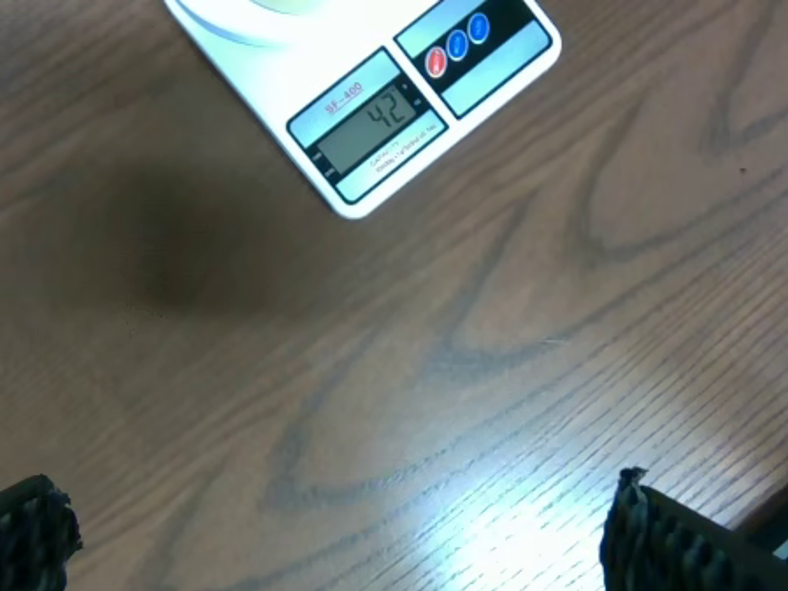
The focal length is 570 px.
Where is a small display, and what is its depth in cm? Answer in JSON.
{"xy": [385, 113], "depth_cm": 29.7}
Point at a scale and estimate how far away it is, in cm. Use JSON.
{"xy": [369, 78], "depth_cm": 29.7}
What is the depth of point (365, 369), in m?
0.305
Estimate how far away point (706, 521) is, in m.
0.079
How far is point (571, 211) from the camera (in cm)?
30.7
